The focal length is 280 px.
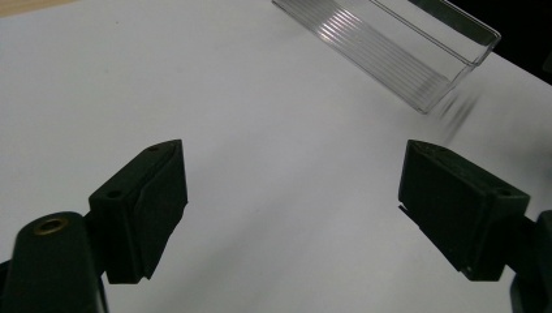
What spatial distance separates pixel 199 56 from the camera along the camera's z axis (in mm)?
294

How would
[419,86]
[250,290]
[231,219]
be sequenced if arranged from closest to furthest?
1. [250,290]
2. [231,219]
3. [419,86]

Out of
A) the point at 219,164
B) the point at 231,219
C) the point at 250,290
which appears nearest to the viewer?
the point at 250,290

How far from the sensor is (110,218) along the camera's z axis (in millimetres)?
65

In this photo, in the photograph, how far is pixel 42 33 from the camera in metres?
0.27

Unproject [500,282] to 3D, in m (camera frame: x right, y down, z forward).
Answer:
(0.184, 0.103, 0.227)

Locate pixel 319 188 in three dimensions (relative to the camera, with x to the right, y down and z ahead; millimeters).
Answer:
(38, 28, 239)

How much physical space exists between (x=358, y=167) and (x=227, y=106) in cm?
13.5

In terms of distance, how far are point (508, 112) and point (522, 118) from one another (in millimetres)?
20

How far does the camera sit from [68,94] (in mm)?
235

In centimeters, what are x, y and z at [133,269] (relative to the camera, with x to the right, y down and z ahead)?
(-3.5, 2.8, 6.9)

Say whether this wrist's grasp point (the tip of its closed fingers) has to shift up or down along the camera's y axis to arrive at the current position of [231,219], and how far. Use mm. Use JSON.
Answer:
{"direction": "down", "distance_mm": 40}

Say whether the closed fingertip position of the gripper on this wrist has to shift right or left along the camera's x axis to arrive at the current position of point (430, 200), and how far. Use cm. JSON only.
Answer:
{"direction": "right", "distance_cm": 3.7}

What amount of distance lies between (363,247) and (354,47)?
0.842 feet

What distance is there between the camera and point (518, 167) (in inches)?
12.20

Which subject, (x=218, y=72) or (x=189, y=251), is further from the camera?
(x=218, y=72)

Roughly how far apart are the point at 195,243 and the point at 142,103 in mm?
134

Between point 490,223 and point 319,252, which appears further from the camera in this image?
point 319,252

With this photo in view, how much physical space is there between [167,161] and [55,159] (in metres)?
0.17

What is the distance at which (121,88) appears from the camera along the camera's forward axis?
0.25m

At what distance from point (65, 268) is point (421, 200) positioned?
3.73 inches

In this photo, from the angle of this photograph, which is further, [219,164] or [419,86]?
[419,86]

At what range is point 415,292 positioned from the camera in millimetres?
207

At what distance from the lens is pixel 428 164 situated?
87 millimetres

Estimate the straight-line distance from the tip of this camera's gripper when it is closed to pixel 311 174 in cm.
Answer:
13.4

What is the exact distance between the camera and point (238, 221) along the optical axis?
0.681 ft

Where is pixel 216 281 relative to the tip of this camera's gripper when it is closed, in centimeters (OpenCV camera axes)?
(-4.8, 7.4, 7.0)
